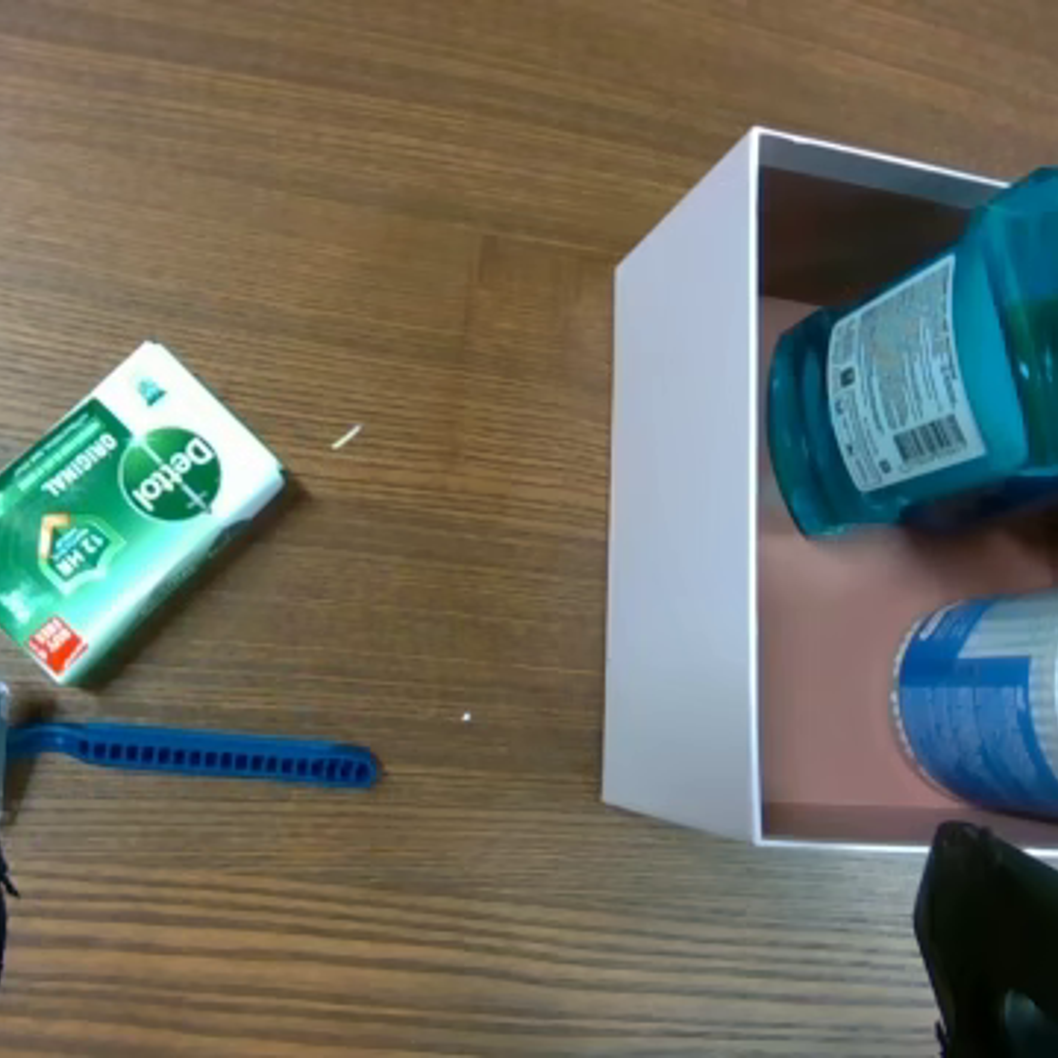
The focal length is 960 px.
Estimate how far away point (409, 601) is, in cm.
30.8
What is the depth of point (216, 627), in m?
0.29
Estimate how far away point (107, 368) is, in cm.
29.7
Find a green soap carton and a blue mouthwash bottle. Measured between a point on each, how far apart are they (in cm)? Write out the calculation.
Green soap carton: at (148, 480), depth ≈ 26.7 cm
Blue mouthwash bottle: at (977, 380), depth ≈ 25.0 cm
Offset in the image plane ≈ 22.5 cm
Depth offset = 26.7 − 25.0 = 1.7 cm
Straight-line distance = √(offset in the image plane² + depth offset²) = √(22.5² + 1.7²) = 22.6 cm
